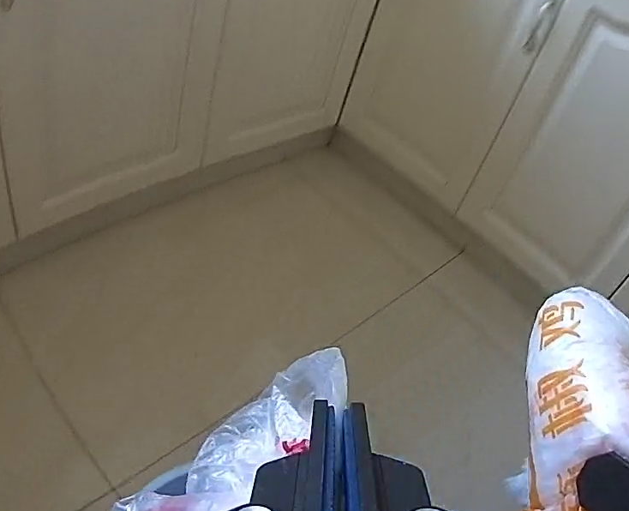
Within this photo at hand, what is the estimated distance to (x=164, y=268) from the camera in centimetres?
101.8

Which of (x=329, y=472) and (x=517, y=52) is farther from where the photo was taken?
(x=517, y=52)

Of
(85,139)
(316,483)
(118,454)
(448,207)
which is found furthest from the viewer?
(448,207)

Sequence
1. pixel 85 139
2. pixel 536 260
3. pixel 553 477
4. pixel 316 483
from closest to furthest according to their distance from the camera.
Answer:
pixel 316 483, pixel 553 477, pixel 85 139, pixel 536 260

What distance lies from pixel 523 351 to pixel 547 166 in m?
0.406

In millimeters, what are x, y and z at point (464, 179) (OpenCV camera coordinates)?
(345, -178, 1184)

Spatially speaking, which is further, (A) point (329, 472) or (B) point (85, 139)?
(B) point (85, 139)

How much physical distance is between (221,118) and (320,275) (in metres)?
0.390

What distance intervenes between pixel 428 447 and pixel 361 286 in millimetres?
374

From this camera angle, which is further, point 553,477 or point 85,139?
point 85,139

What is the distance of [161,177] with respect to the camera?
41.92 inches

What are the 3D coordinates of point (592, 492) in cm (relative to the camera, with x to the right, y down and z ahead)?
(7.7, 6.5, 12.2)

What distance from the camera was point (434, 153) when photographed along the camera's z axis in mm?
1217

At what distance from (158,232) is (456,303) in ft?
2.178

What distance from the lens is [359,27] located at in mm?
1167

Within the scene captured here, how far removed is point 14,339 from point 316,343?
1.833 ft

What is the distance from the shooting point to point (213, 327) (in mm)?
955

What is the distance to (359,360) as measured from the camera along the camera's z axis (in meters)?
0.978

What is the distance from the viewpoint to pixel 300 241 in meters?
1.163

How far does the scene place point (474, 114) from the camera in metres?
1.098

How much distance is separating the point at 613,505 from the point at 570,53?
985mm

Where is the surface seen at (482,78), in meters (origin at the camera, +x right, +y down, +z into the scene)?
(0.352, -0.381, 1.048)

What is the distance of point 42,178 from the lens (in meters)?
0.834
